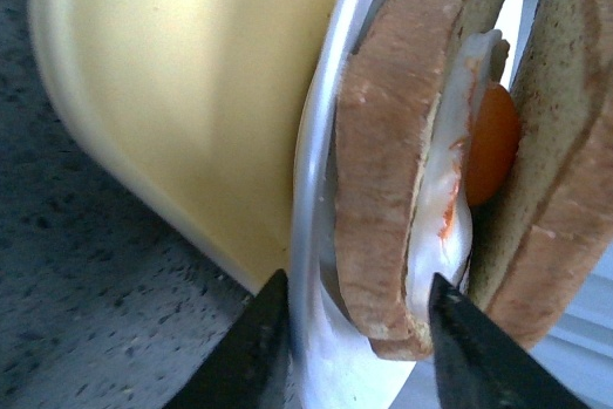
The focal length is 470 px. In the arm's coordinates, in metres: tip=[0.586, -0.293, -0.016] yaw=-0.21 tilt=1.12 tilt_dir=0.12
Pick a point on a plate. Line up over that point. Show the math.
Plate: pixel (344, 403)
Where the gripper would land: (358, 287)
Offset right in the image ~ 0.015 m, ignoring height (the point only appears left of the landing spot because of the viewpoint)
Offset up in the image ~ -0.042 m
Image right, in the arm's axes = (cos(yaw), sin(yaw)) = (cos(-0.21), sin(-0.21)) = (0.978, -0.208)
Image up, in the arm's axes = (-sin(yaw), cos(yaw)) = (0.208, 0.978)
Move = offset right * image right + offset up * image up = 0.015 * (0.978, -0.208) + (-0.042) * (0.208, 0.978) = (0.006, -0.044) m
New position = tip + move = (0.586, -0.293) + (0.006, -0.044) = (0.592, -0.337) m
Distance to move = sqrt(0.006**2 + (-0.044)**2) = 0.044 m
Lined up to begin with (within 0.02 m)? 0.044 >= 0.02, so no
